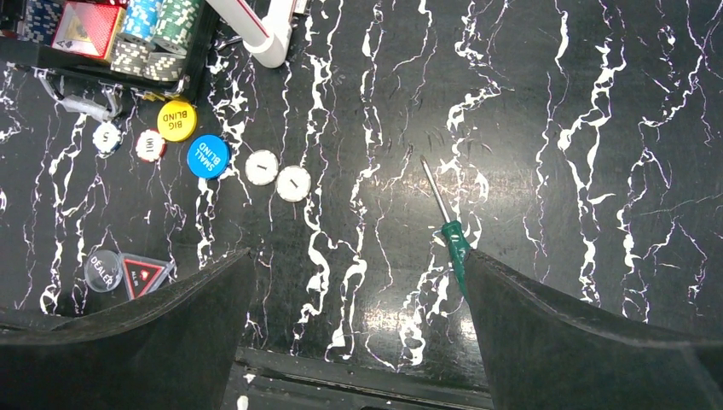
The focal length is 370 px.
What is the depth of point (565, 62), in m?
0.360
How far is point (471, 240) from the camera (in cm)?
36.4
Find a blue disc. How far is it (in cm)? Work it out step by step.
Location: (209, 154)
Endpoints: (198, 176), (218, 137)
Size in pixels = √((218 - 198)² + (176 - 137)²) = 44 px
Physical size ≈ 5.0 cm
Distance from the camera = focal length × physical size / size in pixels = 370 × 5.0 / 44 = 42.0 cm
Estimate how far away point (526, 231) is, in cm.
35.5
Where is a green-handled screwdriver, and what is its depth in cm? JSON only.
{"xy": [458, 245], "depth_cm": 34.7}
